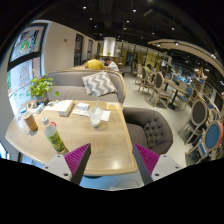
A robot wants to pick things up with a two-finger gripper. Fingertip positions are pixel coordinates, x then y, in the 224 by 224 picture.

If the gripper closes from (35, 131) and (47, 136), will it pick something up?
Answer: No

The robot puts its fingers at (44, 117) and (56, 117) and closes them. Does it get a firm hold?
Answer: No

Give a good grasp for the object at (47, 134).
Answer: [[42, 129], [52, 123]]

